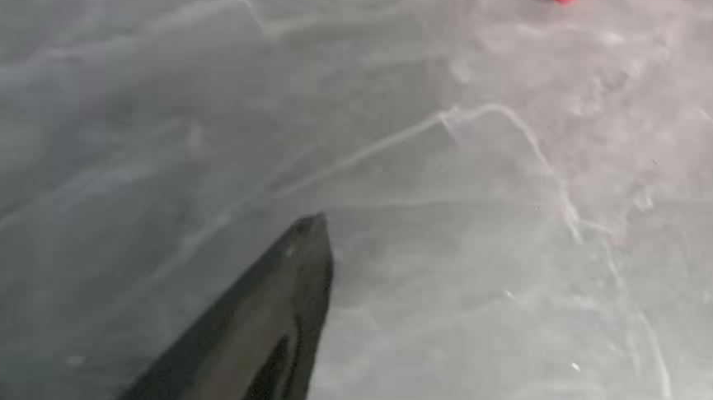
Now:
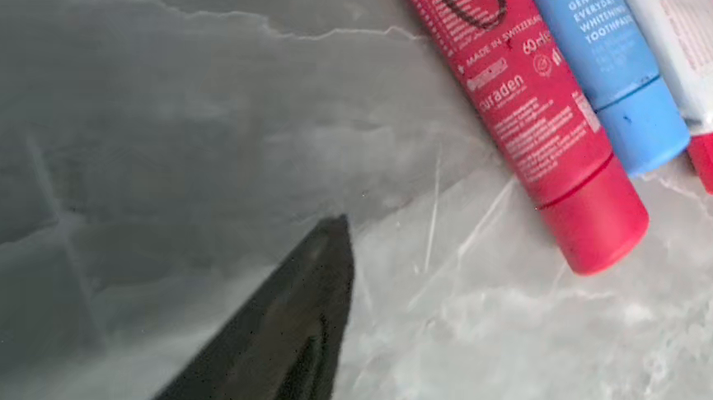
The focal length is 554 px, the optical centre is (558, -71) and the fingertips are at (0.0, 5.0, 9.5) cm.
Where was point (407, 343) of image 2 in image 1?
[456, 52]
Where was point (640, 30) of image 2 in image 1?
out of view
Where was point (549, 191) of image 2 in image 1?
out of view
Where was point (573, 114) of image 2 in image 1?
out of view
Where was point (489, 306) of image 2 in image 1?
[506, 33]
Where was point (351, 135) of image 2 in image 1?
out of view
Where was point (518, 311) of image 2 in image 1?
[527, 36]
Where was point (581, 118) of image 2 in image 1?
out of view
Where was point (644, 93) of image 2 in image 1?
out of view
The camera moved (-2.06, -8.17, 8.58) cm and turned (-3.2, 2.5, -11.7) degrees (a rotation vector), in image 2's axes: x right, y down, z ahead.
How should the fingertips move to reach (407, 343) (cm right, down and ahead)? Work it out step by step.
Same point in image 1: (456, 52)
Lens distortion: small
Corrected for the turn = (456, 52) rotated by (3.2, -2.5, 11.7) degrees = (412, -4)
Disparity in y = -4 − 343 = -347 px
Pixels from centre = -4 − (-71) = 67 px
Depth = (focal length × move down − pixels from centre × move ahead) ÷ disparity = (554 × (-8.17) − 67 × 8.58) ÷ (-347) = (-4526.18 − 574.86) ÷ (-347) = -5101.04 ÷ (-347) = 14.7 cm
Right of the camera ≈ -4.0 cm
Down from the camera ≈ 10.3 cm
From the fingertips = (right, down, depth) − fingertips = (-4.0, 10.3, 14.7) − (0.0, 5.0, 9.5) = (-4.0, 5.3, 5.2) cm
Between the fingers? no
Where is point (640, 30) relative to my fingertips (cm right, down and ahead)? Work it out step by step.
Same point in image 1: out of view, so can't triangulate
Estimated depth ≈ 19.4 cm
Right of the camera ≈ 2.9 cm
Down from the camera ≈ 3.3 cm
From the fingertips = (right, down, depth) − fingertips = (2.9, 3.3, 19.4) − (0.0, 5.0, 9.5) = (2.9, -1.7, 9.9) cm
Between the fingers? no
